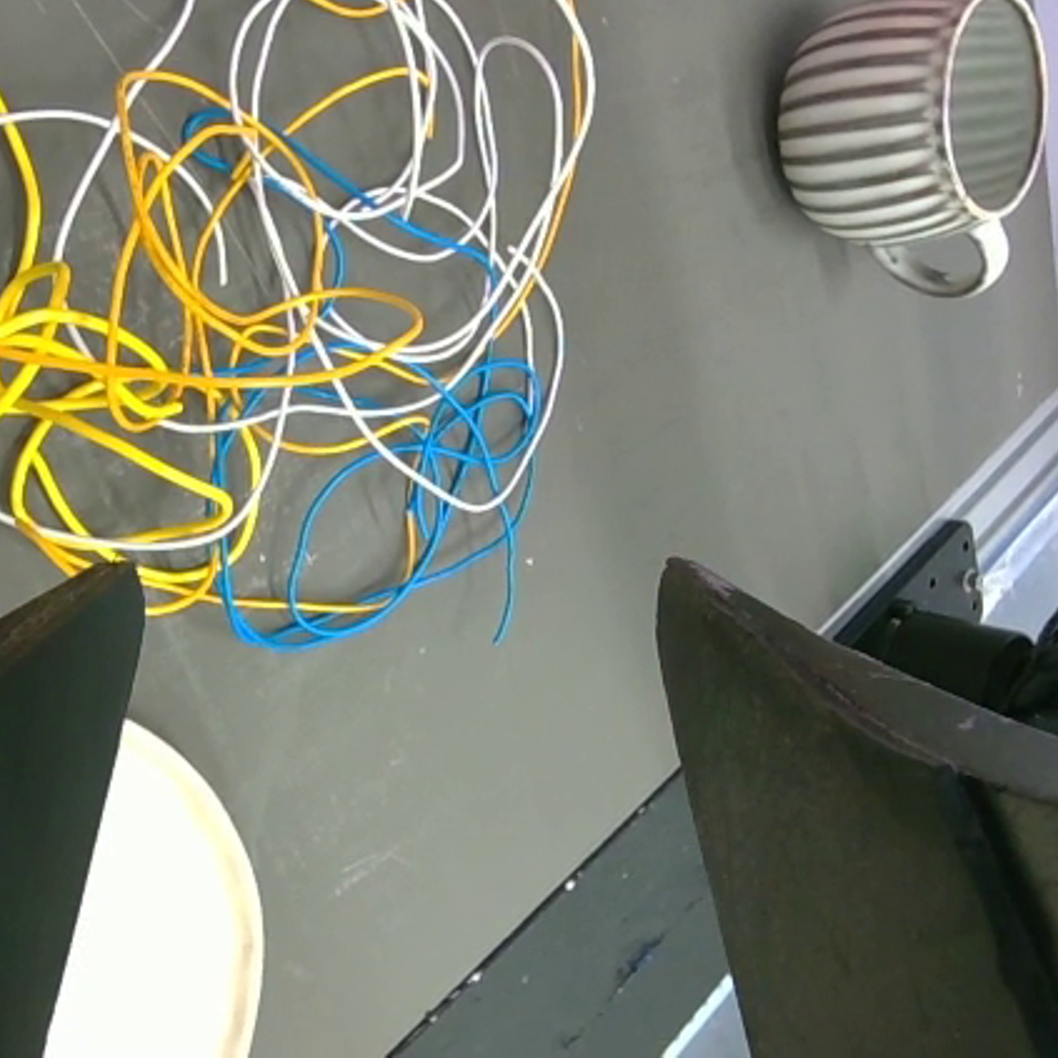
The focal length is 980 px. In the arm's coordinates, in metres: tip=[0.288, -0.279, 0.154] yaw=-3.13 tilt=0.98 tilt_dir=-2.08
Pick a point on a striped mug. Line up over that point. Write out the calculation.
Striped mug: at (914, 96)
Spot straight below the gripper: (90, 503)
Gap right in the picture ≈ 0.284 m
Gap up in the picture ≈ 0.137 m
Picture right, in the arm's axes = (cos(yaw), sin(yaw)) = (cos(-3.13), sin(-3.13)) = (-1.000, -0.012)
Picture up, in the arm's axes = (-sin(yaw), cos(yaw)) = (0.012, -1.000)
Move = gap right × picture right + gap up × picture up = 0.284 × (-1.000, -0.012) + 0.137 × (0.012, -1.000) = (-0.282, -0.140) m
New position = tip + move = (0.288, -0.279) + (-0.282, -0.140) = (0.006, -0.419) m
Distance to move = √((-0.282)² + (-0.140)²) = 0.315 m
Already lined up (within 0.02 m)? 0.315 ≥ 0.02, so no
